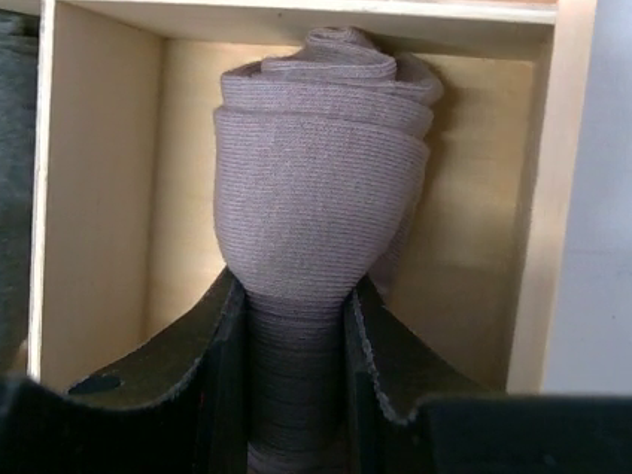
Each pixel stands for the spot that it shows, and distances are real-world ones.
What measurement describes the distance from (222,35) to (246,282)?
0.066 metres

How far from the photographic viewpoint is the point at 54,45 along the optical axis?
0.129 metres

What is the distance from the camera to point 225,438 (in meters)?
0.094

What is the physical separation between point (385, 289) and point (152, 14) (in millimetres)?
84

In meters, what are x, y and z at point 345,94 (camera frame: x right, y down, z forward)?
(0.006, -0.028, 0.112)

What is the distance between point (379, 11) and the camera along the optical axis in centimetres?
10.3

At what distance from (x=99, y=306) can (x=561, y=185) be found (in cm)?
12.4

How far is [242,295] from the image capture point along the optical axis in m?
0.120

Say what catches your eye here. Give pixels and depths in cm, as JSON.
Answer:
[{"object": "wooden tray", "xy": [568, 69], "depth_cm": 9.4}, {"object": "taupe rolled sock", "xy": [318, 164], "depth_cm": 11.5}]

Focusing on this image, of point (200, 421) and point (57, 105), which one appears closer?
point (200, 421)

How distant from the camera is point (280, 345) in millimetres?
122

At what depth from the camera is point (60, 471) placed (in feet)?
0.149

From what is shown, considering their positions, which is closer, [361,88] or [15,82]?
[361,88]

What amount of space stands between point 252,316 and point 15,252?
0.078m

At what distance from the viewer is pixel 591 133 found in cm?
14.0

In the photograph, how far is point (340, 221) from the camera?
4.62 inches

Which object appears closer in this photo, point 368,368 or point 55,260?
point 368,368

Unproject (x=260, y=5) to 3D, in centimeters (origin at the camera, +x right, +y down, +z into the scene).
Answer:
(-1.1, -4.4, 10.8)
